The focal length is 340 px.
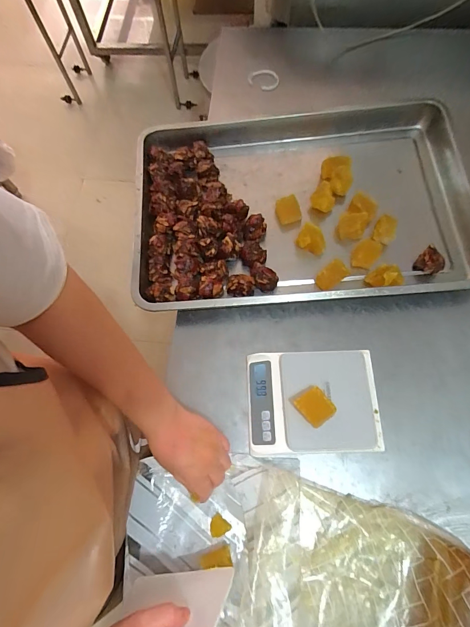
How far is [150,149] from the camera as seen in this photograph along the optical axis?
0.67m

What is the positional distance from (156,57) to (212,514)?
2209 mm

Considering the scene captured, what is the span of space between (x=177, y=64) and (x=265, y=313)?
1864 mm

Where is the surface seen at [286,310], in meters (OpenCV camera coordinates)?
(0.088, -0.003, 0.585)

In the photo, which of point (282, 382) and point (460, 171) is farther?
point (460, 171)

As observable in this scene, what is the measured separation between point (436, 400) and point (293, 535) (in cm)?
28.6

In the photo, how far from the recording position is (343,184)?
637 mm

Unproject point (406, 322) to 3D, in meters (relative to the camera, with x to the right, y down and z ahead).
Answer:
(0.280, 0.016, 0.563)

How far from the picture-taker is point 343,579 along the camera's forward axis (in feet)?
1.45

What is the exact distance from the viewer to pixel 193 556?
1.489ft

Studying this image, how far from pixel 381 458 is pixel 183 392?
31.3 cm

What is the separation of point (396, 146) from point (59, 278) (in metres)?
0.68

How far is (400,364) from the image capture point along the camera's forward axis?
1.764 feet

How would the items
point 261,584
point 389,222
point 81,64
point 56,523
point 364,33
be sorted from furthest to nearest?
point 81,64 > point 364,33 > point 389,222 > point 261,584 > point 56,523

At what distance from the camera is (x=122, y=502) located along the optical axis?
15.60 inches

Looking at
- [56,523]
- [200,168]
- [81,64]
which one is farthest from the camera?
[81,64]

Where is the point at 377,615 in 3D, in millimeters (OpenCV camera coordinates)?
(180, 382, 423)

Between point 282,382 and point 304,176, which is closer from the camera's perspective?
point 282,382

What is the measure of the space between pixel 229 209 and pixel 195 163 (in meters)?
0.13

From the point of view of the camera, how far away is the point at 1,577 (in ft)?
0.60

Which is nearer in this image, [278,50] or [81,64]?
[278,50]

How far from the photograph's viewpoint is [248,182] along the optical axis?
0.69 m

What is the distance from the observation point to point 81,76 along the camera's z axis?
2129 millimetres
